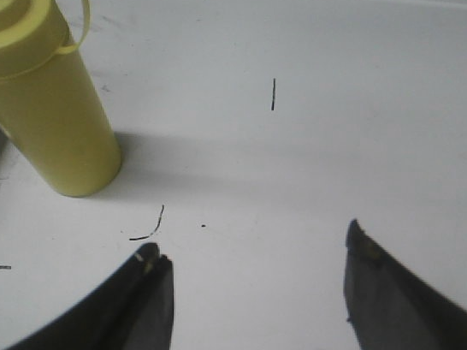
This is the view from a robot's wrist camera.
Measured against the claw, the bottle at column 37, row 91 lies left.
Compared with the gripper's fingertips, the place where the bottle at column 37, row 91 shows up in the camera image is higher.
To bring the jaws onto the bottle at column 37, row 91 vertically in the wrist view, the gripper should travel 0.9 inches up.
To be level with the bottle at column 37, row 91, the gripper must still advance 4.9 inches.
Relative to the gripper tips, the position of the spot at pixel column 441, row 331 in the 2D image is lower.
